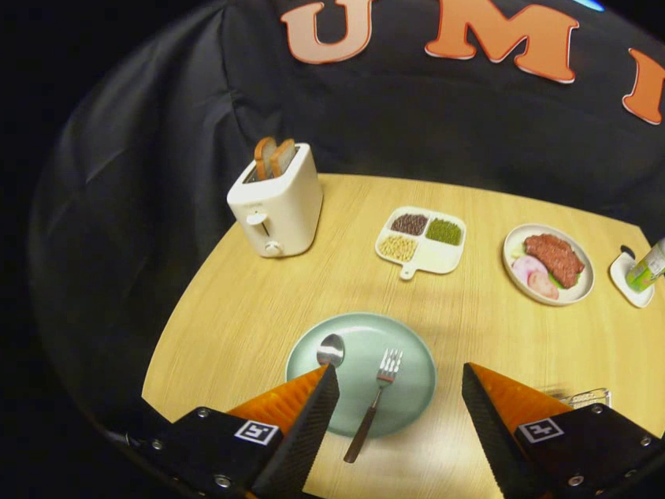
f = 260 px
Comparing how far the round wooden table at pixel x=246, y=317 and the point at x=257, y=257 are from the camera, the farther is the point at x=257, y=257.
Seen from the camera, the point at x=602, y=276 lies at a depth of 30cm.
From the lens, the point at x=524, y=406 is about 7cm away.
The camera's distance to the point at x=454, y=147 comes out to 58cm.
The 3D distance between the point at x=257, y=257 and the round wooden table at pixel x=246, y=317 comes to 15cm.
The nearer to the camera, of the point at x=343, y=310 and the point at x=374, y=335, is the point at x=374, y=335.
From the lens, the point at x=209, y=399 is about 31cm away.
